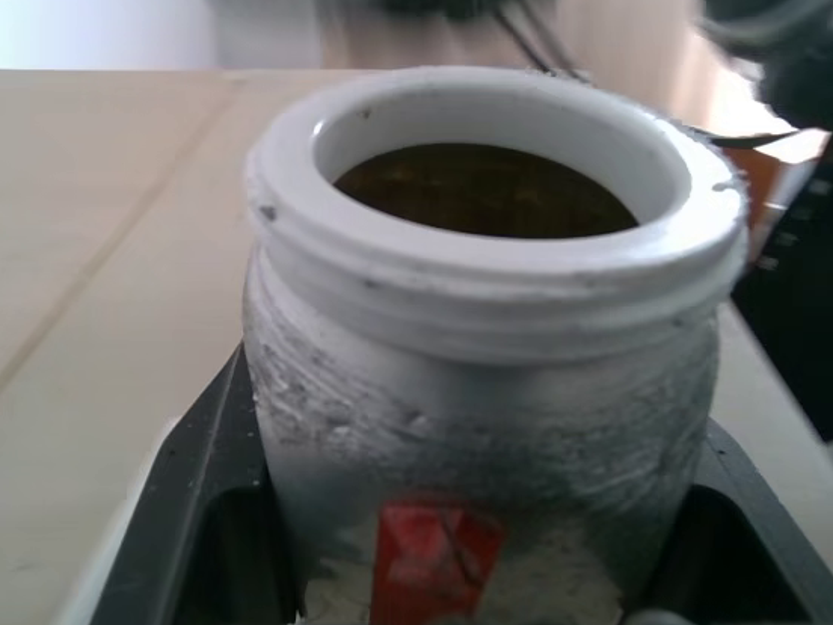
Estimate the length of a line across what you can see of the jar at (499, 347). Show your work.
Physical span ≈ 4.6 cm
Opposite edges: (245, 342), (716, 353)
Span in the image = √((716 − 245)² + (353 − 342)²) = 471 px
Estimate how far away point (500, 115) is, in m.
0.065
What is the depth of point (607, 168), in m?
0.063
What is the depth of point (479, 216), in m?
0.073
